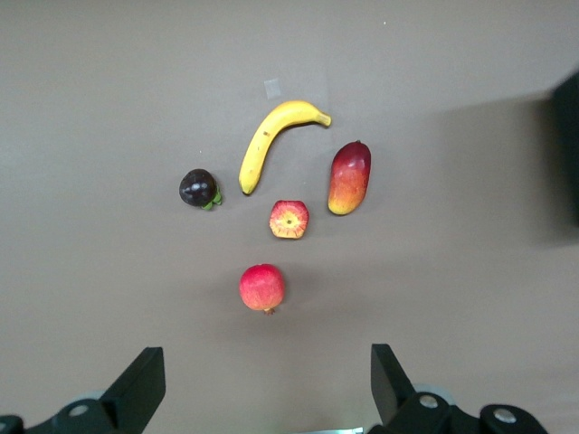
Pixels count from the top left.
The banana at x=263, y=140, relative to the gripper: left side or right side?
left
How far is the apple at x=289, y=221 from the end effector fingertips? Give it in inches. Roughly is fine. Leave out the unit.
16
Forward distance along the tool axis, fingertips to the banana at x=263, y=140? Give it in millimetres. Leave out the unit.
417
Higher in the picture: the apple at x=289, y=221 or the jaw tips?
the apple at x=289, y=221
